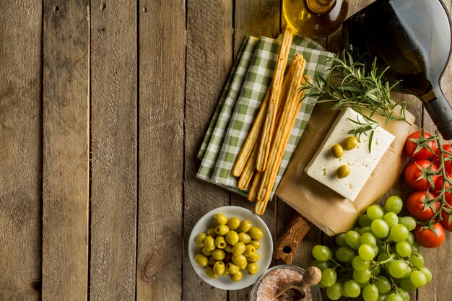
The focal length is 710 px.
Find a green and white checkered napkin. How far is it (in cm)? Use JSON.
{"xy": [248, 106], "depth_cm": 86.7}
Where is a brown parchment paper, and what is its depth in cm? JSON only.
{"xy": [328, 198], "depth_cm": 86.7}
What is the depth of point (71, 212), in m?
0.885
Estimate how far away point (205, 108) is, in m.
0.889
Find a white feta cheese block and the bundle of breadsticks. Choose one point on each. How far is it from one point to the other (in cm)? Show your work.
White feta cheese block: at (349, 157), depth ≈ 85.0 cm
Bundle of breadsticks: at (271, 128), depth ≈ 85.8 cm
Difference in the image plane ≈ 9.9 cm
Depth difference = 85.8 − 85.0 = 0.8 cm
Distance = √(difference in the image plane² + depth difference²) = √(9.9² + 0.8²) = 9.9 cm
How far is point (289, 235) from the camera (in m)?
0.875
